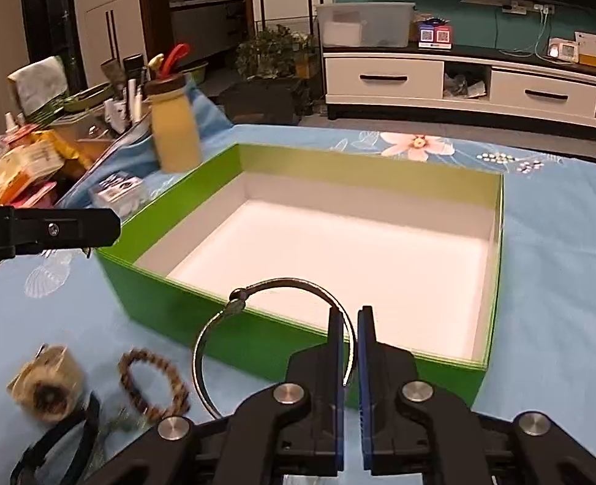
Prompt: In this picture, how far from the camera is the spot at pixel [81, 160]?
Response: approximately 20.5 inches

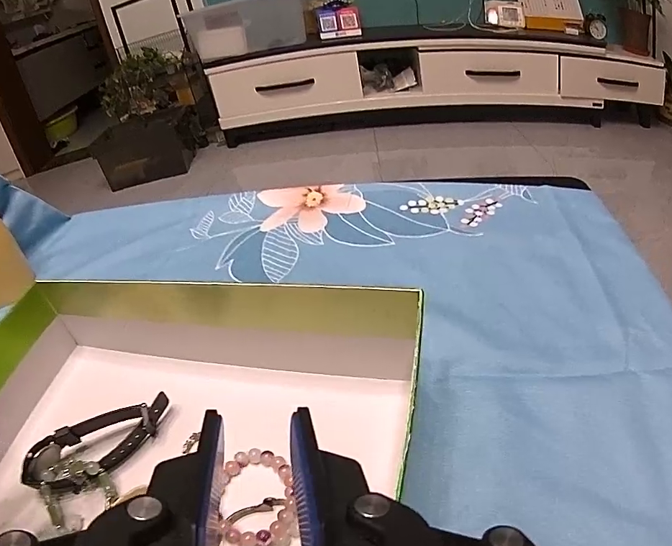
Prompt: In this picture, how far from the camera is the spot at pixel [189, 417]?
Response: approximately 10.1 inches

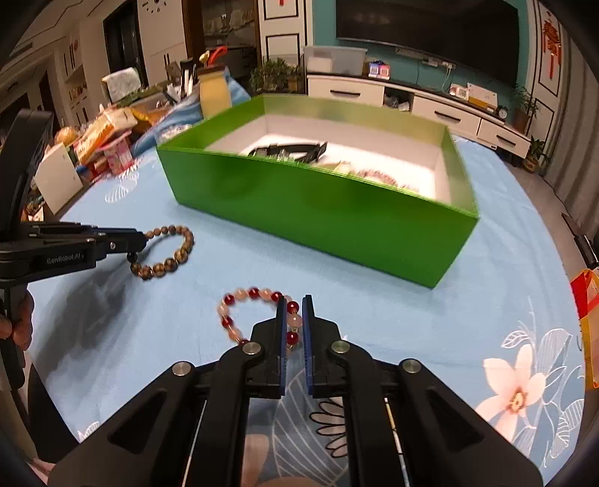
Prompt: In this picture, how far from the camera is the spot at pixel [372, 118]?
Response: approximately 10.3 inches

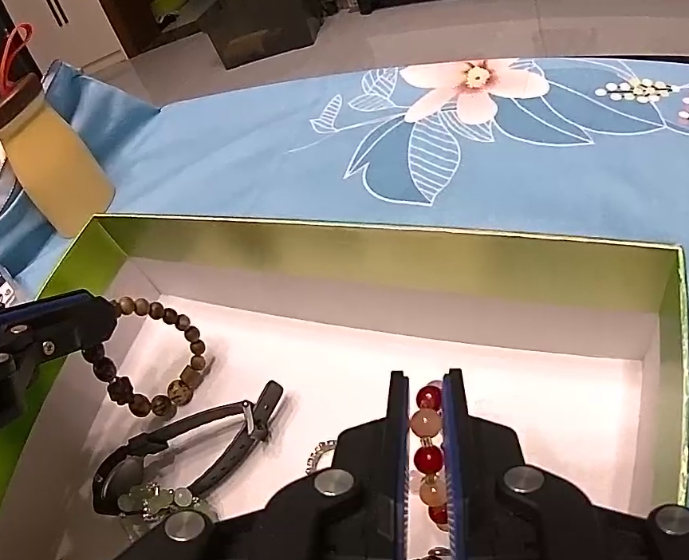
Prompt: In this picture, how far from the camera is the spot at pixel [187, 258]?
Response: approximately 9.4 inches

